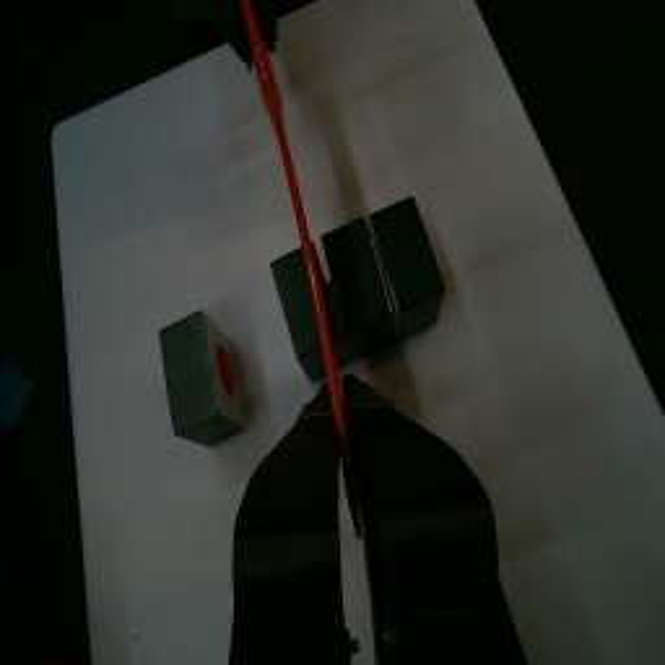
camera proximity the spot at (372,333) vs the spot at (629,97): The spot at (372,333).
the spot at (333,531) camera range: 74 millimeters.
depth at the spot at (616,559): 150 millimeters.
